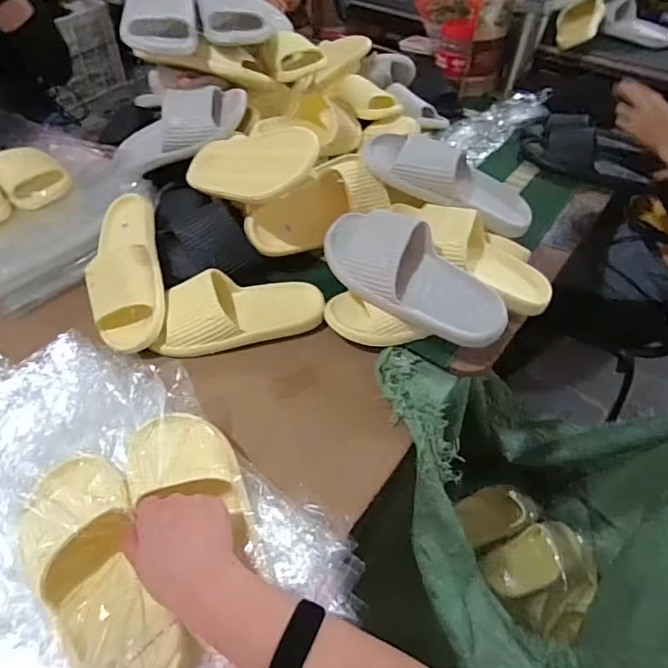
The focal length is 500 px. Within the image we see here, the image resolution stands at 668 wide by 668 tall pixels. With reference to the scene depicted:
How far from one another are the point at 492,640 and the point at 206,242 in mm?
664

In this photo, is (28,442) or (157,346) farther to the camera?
(157,346)

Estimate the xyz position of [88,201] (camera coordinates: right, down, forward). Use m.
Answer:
(-0.421, -0.227, 0.850)

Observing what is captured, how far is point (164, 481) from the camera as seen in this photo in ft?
1.522

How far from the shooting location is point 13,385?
1.797 feet

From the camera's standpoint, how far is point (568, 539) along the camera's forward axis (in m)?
1.052

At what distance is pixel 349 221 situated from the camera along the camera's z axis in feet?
2.226

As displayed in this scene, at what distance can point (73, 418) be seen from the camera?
552 millimetres

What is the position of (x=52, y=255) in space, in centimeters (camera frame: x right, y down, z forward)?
(-44.0, -12.2, 77.5)

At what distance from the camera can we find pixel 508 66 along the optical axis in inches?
53.46

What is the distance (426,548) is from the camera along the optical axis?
2.114 feet

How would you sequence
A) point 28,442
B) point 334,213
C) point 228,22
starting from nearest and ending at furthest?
point 28,442
point 334,213
point 228,22

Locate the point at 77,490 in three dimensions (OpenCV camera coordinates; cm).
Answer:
(-24.4, 14.8, 47.0)

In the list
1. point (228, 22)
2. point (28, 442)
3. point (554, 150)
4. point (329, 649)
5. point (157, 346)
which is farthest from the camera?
point (554, 150)

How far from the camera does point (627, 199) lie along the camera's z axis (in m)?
1.161

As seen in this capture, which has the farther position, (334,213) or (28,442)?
(334,213)

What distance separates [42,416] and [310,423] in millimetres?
300

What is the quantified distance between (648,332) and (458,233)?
0.879 meters

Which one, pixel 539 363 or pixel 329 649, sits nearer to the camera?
pixel 329 649

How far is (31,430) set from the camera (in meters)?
0.532

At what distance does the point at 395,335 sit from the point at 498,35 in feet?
3.288

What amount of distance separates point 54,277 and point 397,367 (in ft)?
1.758
